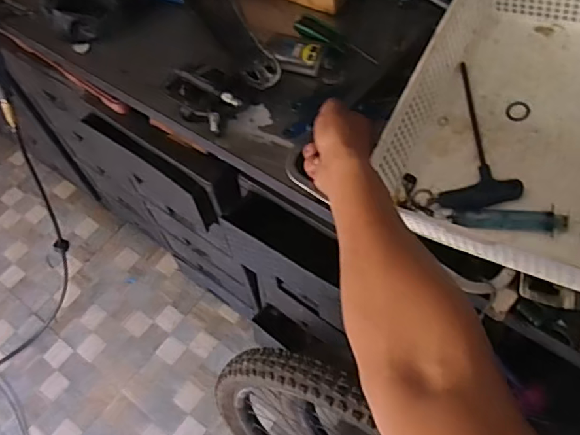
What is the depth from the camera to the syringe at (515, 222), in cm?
54.6
